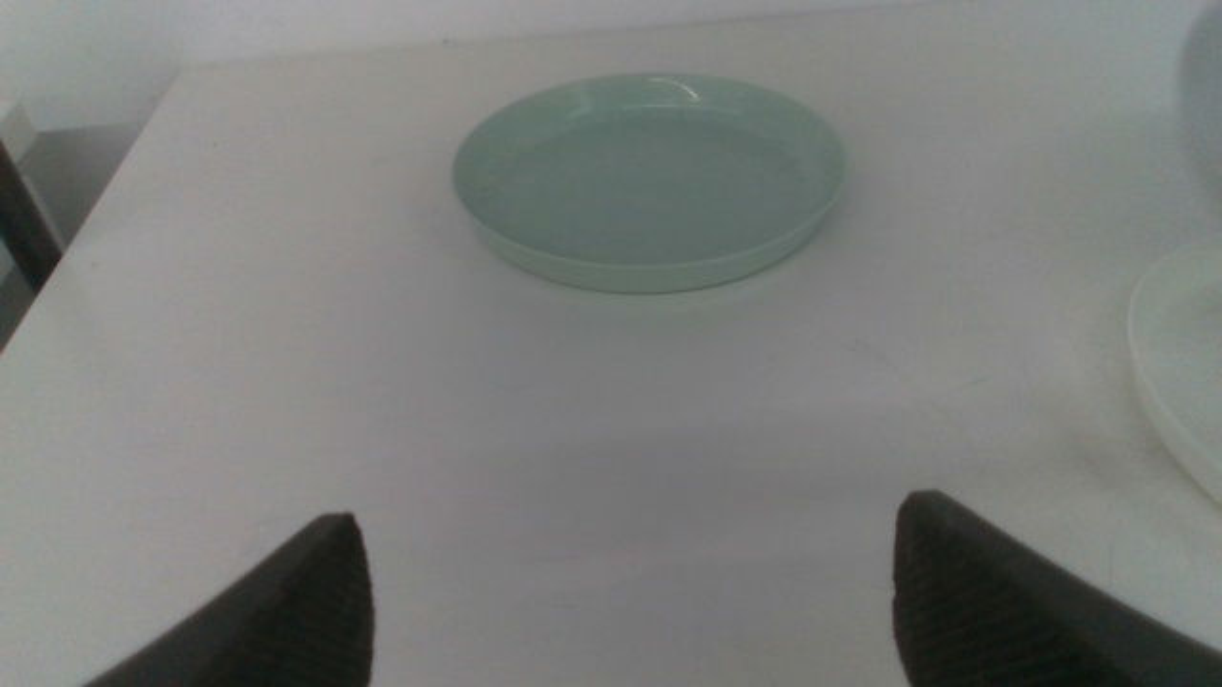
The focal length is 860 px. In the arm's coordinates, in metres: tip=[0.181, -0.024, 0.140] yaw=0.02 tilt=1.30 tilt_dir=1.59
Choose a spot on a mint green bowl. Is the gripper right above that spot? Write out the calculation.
Mint green bowl: at (650, 176)
Where the gripper would land: below the image
Gap right in the image ≈ 0.017 m
Gap up in the image ≈ 0.320 m
Image right, in the arm's axes = (cos(yaw), sin(yaw)) = (cos(0.02), sin(0.02)) = (1.000, 0.020)
Image up, in the arm's axes = (-sin(yaw), cos(yaw)) = (-0.020, 1.000)
Move = gap right × image right + gap up × image up = 0.017 × (1.000, 0.020) + 0.320 × (-0.020, 1.000) = (0.011, 0.320) m
Goal = tip + move = (0.181, -0.024) + (0.011, 0.320) = (0.192, 0.296) m
Distance to move = √(0.011² + 0.320²) = 0.320 m
Lined up (within 0.02 m)? 0.320 ≥ 0.02, so no
